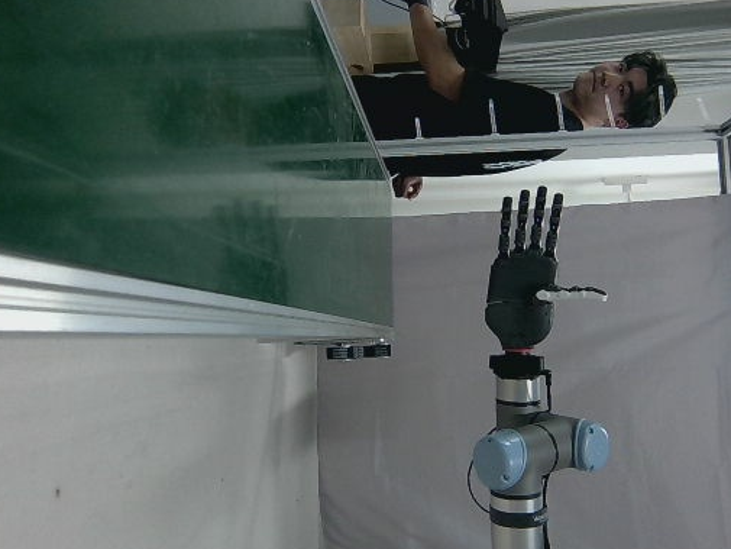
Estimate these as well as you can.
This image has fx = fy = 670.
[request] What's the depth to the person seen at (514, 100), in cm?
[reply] 161.4 cm
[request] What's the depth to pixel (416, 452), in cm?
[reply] 147.3 cm
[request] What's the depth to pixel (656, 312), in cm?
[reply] 141.3 cm
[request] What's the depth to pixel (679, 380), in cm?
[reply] 139.3 cm
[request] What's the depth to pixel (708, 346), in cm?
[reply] 138.9 cm
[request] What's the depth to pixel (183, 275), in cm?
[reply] 27.3 cm
